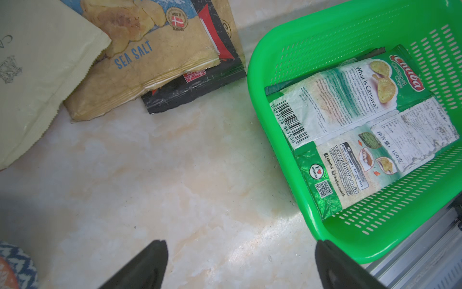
Q: Is the green basket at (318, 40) left or right of the gripper, and by how much? (in cm) No need to be exact. Spell it out.
A: Ten centimetres right
Q: you need to point at the green basket - up or down in your camera picture?
A: Up
